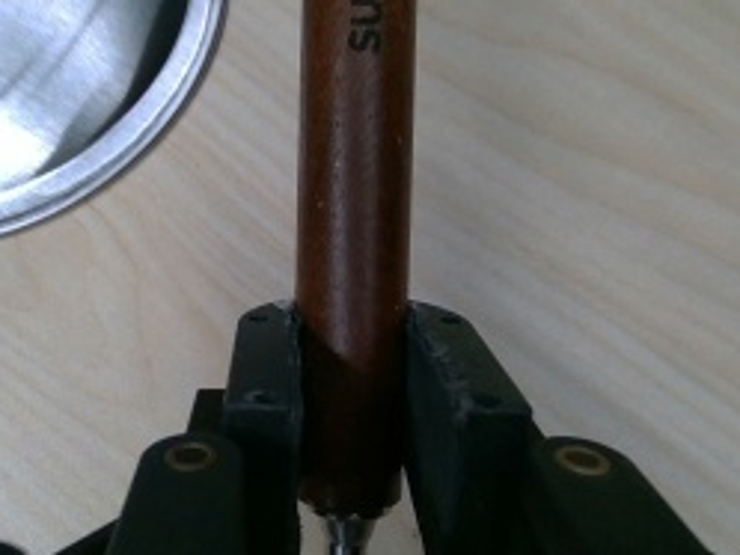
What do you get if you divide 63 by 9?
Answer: Dividing 63 by 9 gives 7.
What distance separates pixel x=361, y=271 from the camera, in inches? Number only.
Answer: 3.4
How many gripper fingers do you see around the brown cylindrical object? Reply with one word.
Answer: Two
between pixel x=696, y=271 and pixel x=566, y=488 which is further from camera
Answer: pixel x=696, y=271
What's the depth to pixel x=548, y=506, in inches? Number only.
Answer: 2.5
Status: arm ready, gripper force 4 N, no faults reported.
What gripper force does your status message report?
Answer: 4 N
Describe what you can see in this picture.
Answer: Two black gripper fingers hold a brown cylindrical handle with dark lettering above a light wood-grain surface, with part of a round shiny metal object at the upper left.
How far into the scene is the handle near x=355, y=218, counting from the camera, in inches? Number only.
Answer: 3.3
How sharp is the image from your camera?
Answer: Slightly blurry and grainy
